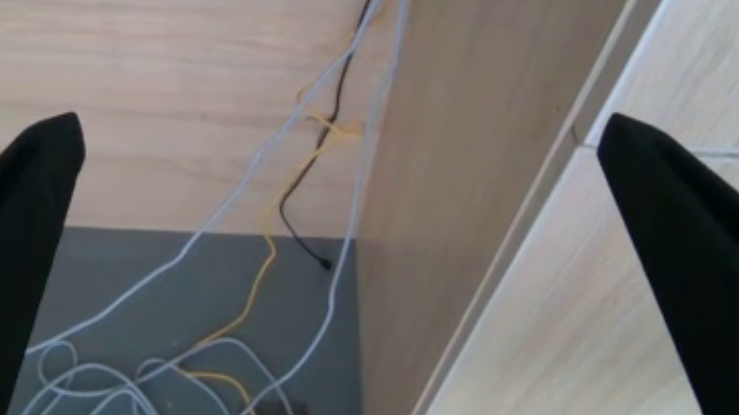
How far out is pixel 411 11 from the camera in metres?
0.86

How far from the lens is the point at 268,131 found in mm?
1104

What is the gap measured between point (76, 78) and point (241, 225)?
0.43 m

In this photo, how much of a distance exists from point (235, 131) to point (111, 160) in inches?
9.29

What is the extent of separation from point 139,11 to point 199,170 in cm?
33.6

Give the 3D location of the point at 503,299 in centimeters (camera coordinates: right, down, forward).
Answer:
(10.0, 7.0, 54.2)

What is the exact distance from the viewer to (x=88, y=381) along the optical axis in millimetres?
1106

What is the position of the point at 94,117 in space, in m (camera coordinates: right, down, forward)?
(-0.449, -0.145, 1.062)

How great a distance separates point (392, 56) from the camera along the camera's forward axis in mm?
959

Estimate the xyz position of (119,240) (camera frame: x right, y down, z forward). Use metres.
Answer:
(-0.476, 0.063, 1.252)

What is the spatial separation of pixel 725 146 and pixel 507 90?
5.77 inches

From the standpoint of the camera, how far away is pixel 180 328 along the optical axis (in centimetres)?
117.9

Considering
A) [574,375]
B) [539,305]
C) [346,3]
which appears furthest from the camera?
[346,3]

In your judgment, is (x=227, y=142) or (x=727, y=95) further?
(x=227, y=142)

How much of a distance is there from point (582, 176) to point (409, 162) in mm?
420

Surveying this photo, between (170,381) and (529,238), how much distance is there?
0.83 metres

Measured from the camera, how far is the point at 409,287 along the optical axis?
31.78 inches

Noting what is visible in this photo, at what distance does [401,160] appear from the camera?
89.5 cm

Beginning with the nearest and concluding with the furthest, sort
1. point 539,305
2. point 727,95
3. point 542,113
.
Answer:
1. point 727,95
2. point 542,113
3. point 539,305

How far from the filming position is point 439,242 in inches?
26.35

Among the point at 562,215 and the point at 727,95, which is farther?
the point at 562,215

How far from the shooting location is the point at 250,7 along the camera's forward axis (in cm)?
91.4

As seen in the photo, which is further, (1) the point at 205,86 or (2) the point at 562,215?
(1) the point at 205,86
